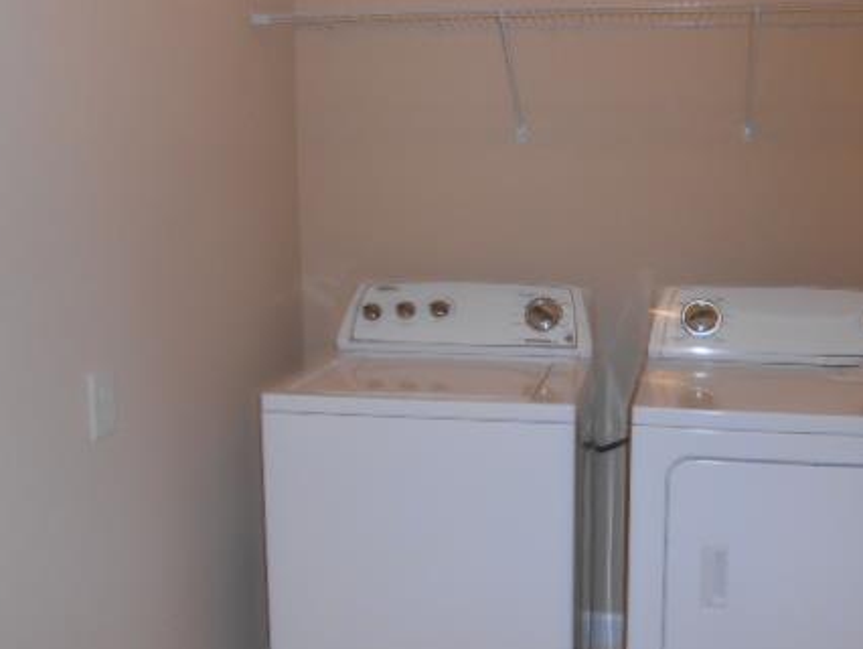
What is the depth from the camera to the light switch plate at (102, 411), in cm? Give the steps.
Edges: (99, 372), (102, 439)
Physical span parallel to the image plane: about 12.4 cm
Span in pixels = sqrt((102 - 99)^2 + (439 - 372)^2) = 67 px
Focal length: about 970 px
Depth = focal length * physical span / span in pixels = 970 * 12.4 / 67 = 179.5 cm
